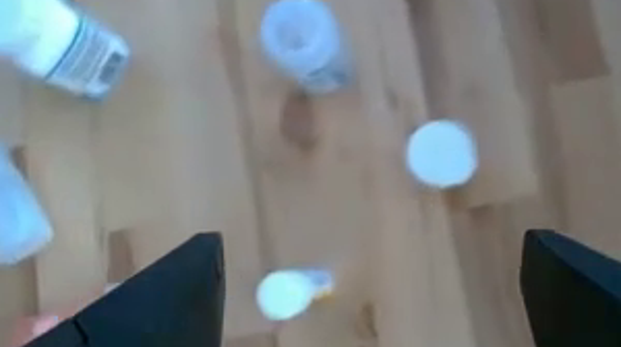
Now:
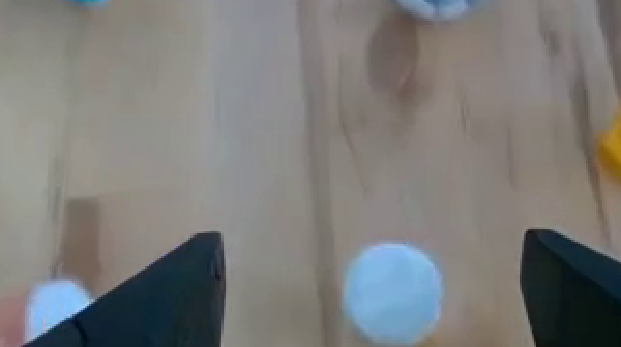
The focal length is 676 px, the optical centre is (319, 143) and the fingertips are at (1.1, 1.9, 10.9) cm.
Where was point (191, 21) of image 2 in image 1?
[166, 103]
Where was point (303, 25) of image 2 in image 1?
[237, 98]
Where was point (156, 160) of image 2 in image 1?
[158, 200]
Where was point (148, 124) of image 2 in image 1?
[149, 177]
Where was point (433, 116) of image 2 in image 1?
[323, 156]
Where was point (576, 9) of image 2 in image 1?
[407, 80]
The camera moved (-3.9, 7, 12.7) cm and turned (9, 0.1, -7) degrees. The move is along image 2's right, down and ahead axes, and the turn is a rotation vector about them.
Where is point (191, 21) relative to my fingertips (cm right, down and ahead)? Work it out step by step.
In image 1: (166, 103)
Lens distortion: small
Corrected for the turn = (166, 103) rotated by (-9, -0.1, 7) degrees = (164, 191)
Shift in y = 191 - 21 = 170 px
Pixels from centre = 191 - 143 = 48 px
Depth = (focal length * move down - pixels from centre * move ahead) / shift = (676 * 7 - 48 * 12.7) / 170 = (4732 - 609.6) / 170 = 4122.4 / 170 = 24.2 cm
Right of the camera = (x - centre x) * depth / focal length = (191 - 319) * 24.2 / 676 = -4.6 cm
Down from the camera = (y - centre y) * depth / focal length = (21 - 143) * 24.2 / 676 = -4.4 cm
Offset = (right, down, depth) - fingertips = (-4.6, -4.4, 24.2) - (1.1, 1.9, 10.9) = (-5.7, -6.3, 13.3) cm
Between the fingers? no
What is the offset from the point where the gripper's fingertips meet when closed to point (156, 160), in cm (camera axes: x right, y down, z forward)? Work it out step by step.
In image 1: (158, 200)
Lens distortion: small
Corrected for the turn = (158, 200) rotated by (-9, -0.1, 7) degrees = (140, 288)
Shift in y = 288 - 160 = 128 px
Pixels from centre = 288 - 143 = 145 px
Depth = (focal length * move down - pixels from centre * move ahead) / shift = (676 * 7 - 145 * 12.7) / 128 = (4732 - 1841.5) / 128 = 2890.5 / 128 = 22.6 cm
Right of the camera = (x - centre x) * depth / focal length = (156 - 319) * 22.6 / 676 = -5.4 cm
Down from the camera = (y - centre y) * depth / focal length = (160 - 143) * 22.6 / 676 = 0.6 cm
Offset = (right, down, depth) - fingertips = (-5.4, 0.6, 22.6) - (1.1, 1.9, 10.9) = (-6.5, -1.3, 11.7) cm
Between the fingers? no
